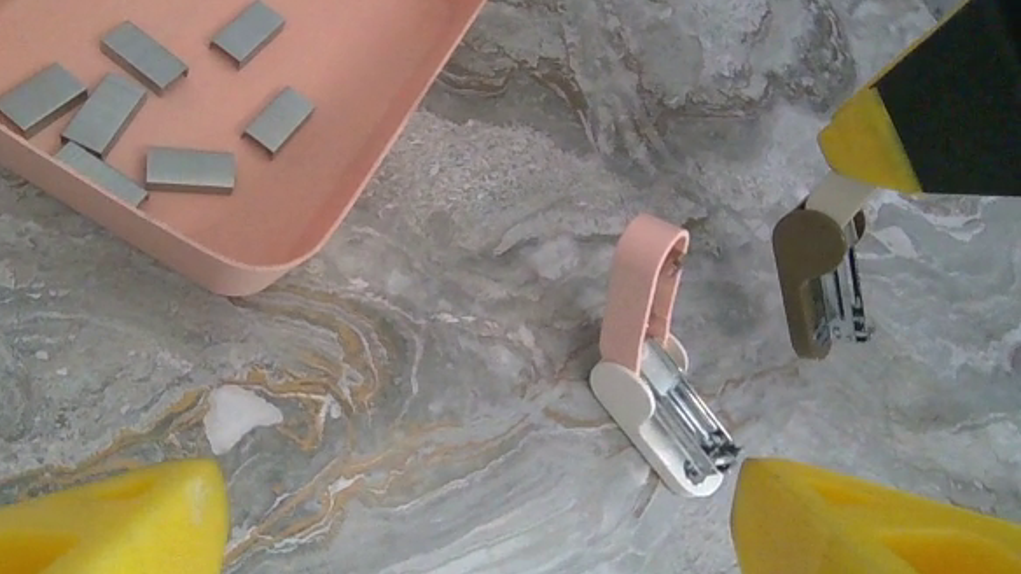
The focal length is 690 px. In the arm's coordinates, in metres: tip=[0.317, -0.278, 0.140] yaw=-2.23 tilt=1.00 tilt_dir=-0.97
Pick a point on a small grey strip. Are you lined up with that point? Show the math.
Small grey strip: pixel (278, 121)
Where the gripper would land, going straight down: (290, 546)
Error right in the image ≈ -0.023 m
Error up in the image ≈ 0.133 m
Image right, in the arm's axes = (cos(yaw), sin(yaw)) = (cos(-2.23), sin(-2.23)) = (-0.612, -0.790)
Image up, in the arm's axes = (-sin(yaw), cos(yaw)) = (0.790, -0.612)
Move = error right × image right + error up × image up = -0.023 × (-0.612, -0.790) + 0.133 × (0.790, -0.612) = (0.119, -0.063) m
Target = tip + move = (0.317, -0.278) + (0.119, -0.063) = (0.436, -0.341) m
Length of the move = √(0.119² + (-0.063)²) = 0.135 m
Lined up (within 0.02 m)? 0.135 ≥ 0.02, so no
